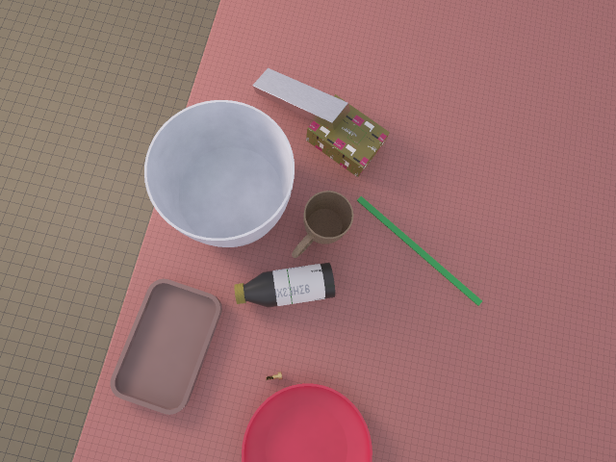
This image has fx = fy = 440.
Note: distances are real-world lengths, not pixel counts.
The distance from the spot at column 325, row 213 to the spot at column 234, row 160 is 175 mm.
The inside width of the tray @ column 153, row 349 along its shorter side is 102 mm.
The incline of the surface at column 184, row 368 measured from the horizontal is 0 deg.
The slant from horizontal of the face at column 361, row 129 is 0 deg.
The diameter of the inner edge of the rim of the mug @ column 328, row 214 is 68 mm.
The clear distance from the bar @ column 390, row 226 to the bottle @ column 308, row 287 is 115 mm.
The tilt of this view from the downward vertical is 13 deg.
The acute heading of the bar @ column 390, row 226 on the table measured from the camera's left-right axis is 42 deg.
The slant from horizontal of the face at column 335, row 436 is 0 deg.
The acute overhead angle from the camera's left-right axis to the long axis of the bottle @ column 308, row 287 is 9 deg.
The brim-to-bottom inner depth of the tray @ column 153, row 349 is 12 mm.
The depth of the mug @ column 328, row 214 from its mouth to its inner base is 71 mm.
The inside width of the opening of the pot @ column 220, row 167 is 195 mm.
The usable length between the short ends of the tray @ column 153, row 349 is 166 mm.
